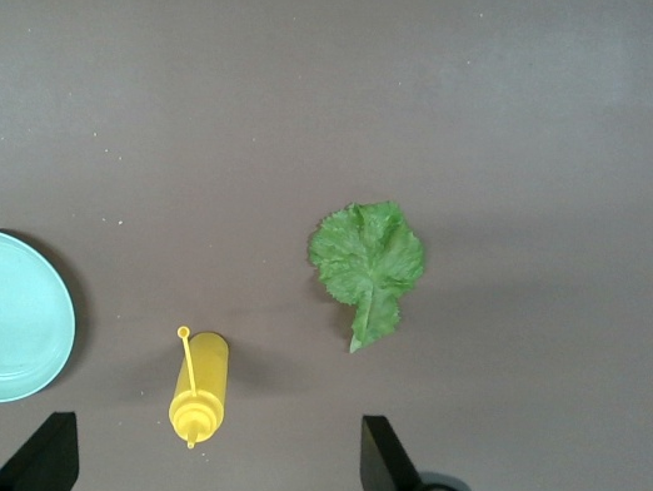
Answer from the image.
which way should the yellow squeeze bottle move sideways to be horizontally centered in the image? one word please. Answer: Right.
To put the yellow squeeze bottle at the green lettuce leaf, which way in the frame must it move? Answer with up or down. Answer: Up.
To bring the yellow squeeze bottle to the green lettuce leaf, should the robot move it toward the left or the right side of the image? Answer: Right.
